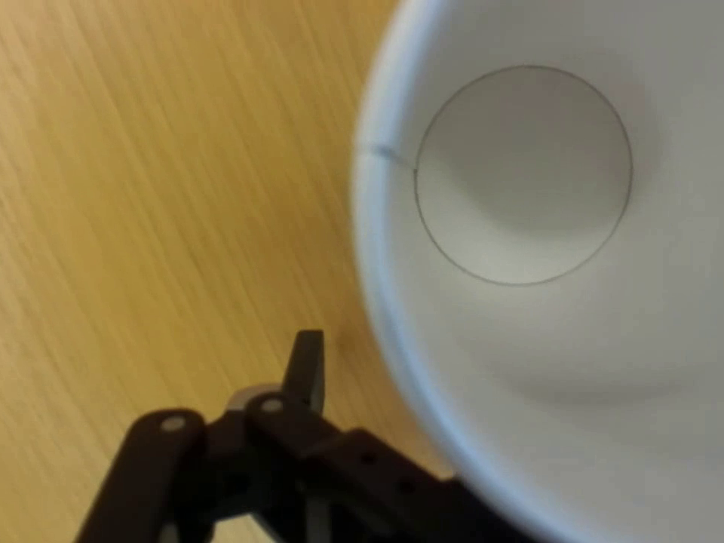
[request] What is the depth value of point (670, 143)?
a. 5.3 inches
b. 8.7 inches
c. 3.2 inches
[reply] a. 5.3 inches
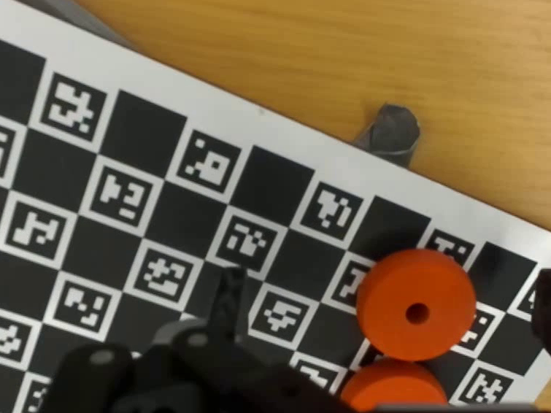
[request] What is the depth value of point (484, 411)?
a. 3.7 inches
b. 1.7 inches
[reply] a. 3.7 inches
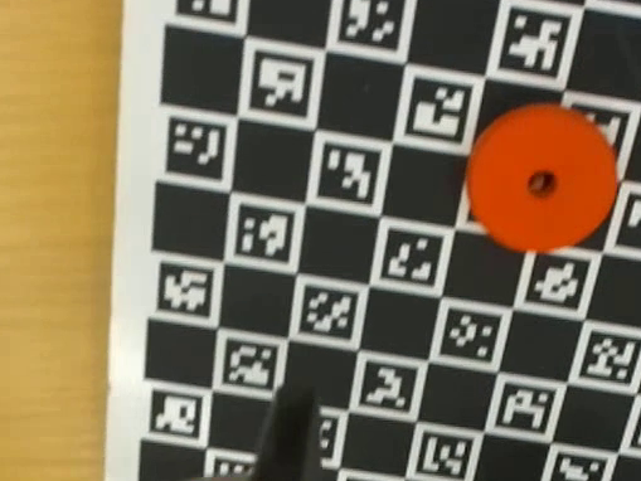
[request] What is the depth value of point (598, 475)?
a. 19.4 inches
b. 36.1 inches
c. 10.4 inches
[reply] c. 10.4 inches
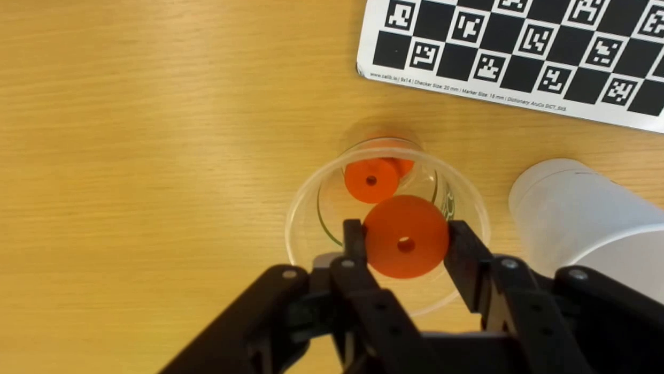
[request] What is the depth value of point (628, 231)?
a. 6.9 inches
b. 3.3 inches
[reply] a. 6.9 inches
